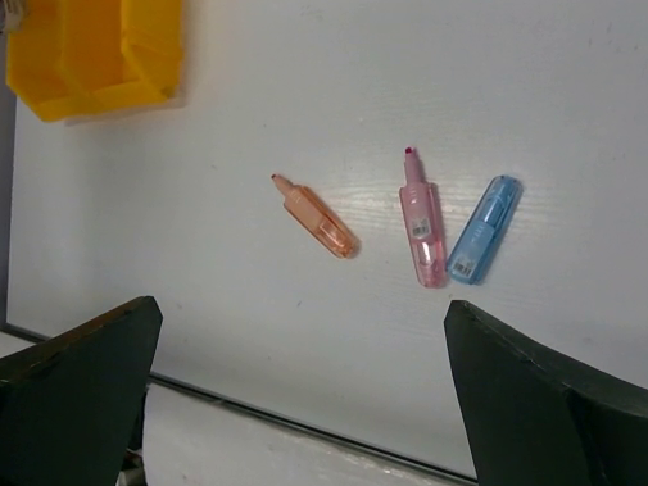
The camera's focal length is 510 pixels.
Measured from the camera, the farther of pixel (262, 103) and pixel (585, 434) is pixel (262, 103).
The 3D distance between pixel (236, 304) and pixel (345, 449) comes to 18 centimetres.
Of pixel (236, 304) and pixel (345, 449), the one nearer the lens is pixel (345, 449).
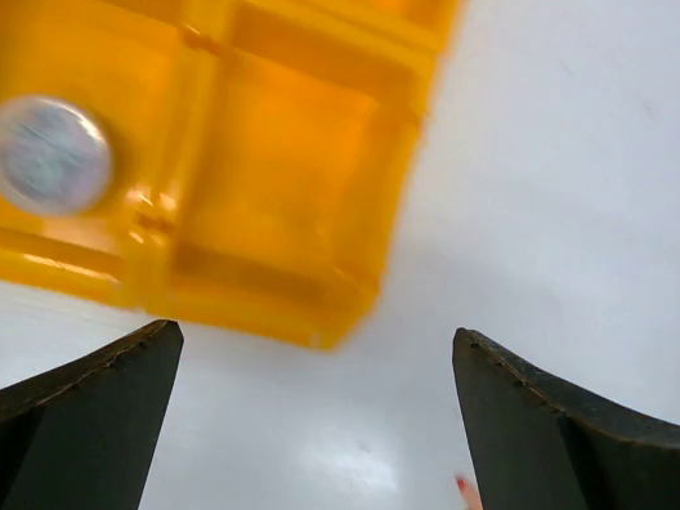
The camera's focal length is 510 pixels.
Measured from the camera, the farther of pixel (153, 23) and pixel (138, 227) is pixel (153, 23).
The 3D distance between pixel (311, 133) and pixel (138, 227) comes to 14 centimetres.
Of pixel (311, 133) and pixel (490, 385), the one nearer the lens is pixel (490, 385).
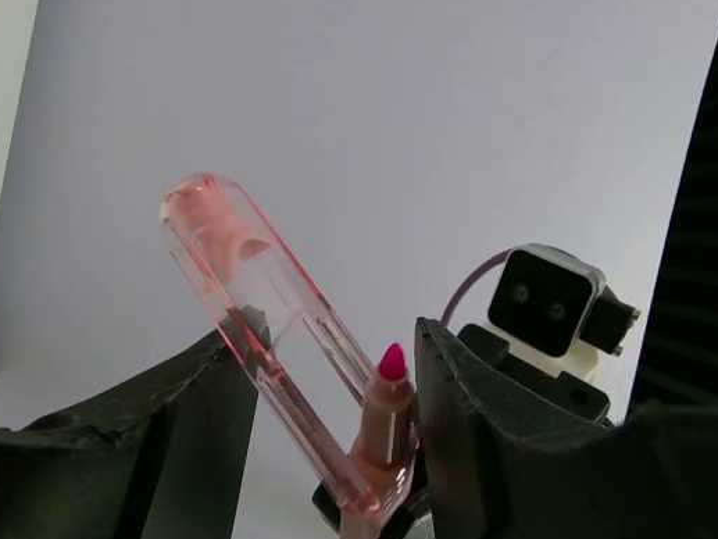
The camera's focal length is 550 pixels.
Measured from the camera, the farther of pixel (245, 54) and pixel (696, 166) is pixel (696, 166).
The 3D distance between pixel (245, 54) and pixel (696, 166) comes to 217 centimetres.
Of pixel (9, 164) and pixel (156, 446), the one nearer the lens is pixel (156, 446).
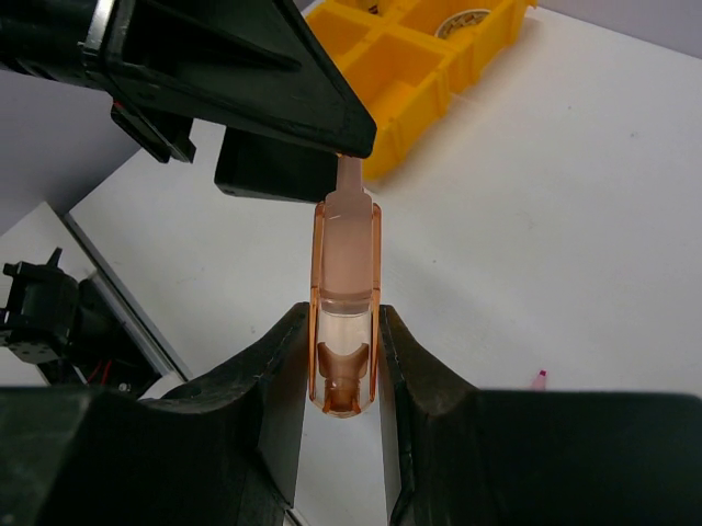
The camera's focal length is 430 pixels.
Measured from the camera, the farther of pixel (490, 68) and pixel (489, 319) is pixel (490, 68).
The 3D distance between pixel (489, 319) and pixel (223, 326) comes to 30 centimetres.
